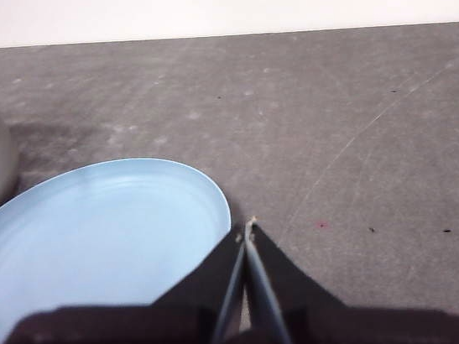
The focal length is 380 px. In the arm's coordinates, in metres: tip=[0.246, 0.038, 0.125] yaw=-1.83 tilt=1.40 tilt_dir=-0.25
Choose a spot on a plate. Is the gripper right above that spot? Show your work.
Plate: pixel (109, 232)
Where the gripper would land: below the image
Gap right in the image ≈ -0.116 m
Gap up in the image ≈ 0.135 m
Image right, in the arm's axes = (cos(yaw), sin(yaw)) = (cos(-1.83), sin(-1.83)) = (-0.256, -0.967)
Image up, in the arm's axes = (-sin(yaw), cos(yaw)) = (0.967, -0.256)
Move = gap right × image right + gap up × image up = -0.116 × (-0.256, -0.967) + 0.135 × (0.967, -0.256) = (0.160, 0.078) m
Target = tip + move = (0.246, 0.038) + (0.160, 0.078) = (0.406, 0.116) m
Length of the move = √(0.160² + 0.078²) = 0.178 m
Lined up (within 0.02 m)? 0.178 ≥ 0.02, so no
